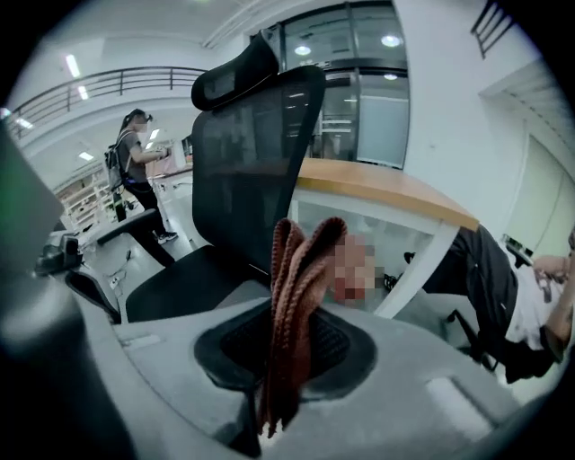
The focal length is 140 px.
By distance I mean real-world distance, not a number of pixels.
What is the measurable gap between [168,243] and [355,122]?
135.02 inches

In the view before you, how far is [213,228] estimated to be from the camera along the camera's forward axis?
0.446m

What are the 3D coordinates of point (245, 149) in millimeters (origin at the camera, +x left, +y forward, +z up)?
(105, 293, 201)

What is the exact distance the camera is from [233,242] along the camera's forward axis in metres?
0.412

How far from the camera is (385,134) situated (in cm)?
174.4

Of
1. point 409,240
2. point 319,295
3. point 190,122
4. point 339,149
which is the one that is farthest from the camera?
point 190,122

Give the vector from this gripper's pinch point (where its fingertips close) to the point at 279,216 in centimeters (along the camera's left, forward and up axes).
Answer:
(1.2, 18.3, 8.5)

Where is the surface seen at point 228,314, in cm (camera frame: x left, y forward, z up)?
(3.5, 6.8, -4.8)

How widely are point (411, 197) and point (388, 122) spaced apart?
271.7 centimetres

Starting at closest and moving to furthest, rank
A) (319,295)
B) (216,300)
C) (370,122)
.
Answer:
1. (319,295)
2. (216,300)
3. (370,122)

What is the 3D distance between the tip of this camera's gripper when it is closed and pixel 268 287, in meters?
0.323

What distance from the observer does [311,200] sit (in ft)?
1.114

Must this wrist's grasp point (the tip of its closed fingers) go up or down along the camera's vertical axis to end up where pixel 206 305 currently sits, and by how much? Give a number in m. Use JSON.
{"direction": "down", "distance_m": 0.164}

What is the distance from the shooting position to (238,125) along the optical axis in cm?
28.4

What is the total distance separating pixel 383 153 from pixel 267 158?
2.685m

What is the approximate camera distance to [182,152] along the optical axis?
4.900 meters

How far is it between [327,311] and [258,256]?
316 millimetres

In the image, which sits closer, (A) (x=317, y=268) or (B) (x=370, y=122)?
(A) (x=317, y=268)

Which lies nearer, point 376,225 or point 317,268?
point 317,268

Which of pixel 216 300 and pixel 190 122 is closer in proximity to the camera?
pixel 216 300

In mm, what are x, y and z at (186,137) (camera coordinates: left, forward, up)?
(4719, 4629, 4342)

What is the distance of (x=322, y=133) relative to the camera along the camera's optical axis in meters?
2.309

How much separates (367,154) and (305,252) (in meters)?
2.844

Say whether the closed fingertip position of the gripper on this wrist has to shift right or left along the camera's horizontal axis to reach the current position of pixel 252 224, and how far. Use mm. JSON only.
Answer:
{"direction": "left", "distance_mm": 85}

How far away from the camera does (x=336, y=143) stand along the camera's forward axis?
89.51 inches

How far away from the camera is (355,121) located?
190.0 centimetres

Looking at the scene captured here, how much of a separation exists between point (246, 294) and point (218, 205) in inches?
11.21
